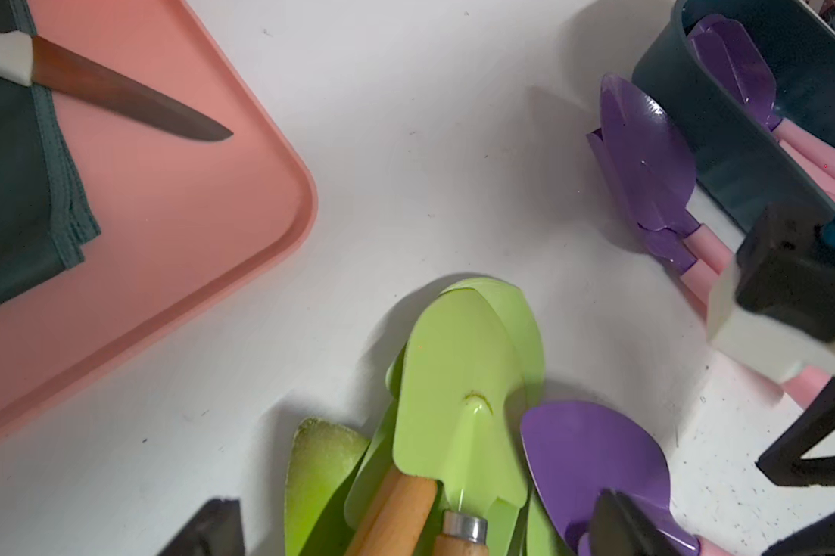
<question>Drawing a vertical line through the knife at column 16, row 56, how many of the purple shovel at column 591, row 453 and the knife at column 16, row 56 lie strictly to its right in the picture: none or one?</question>
<answer>one</answer>
<question>After mirroring the image left-to-right, is the knife at column 16, row 56 on the left or right side?</question>
<answer>right</answer>
<question>If this image were rotated 180 degrees, which side of the purple shovel at column 591, row 453 would the gripper be on, right or left?</question>
<answer>right</answer>
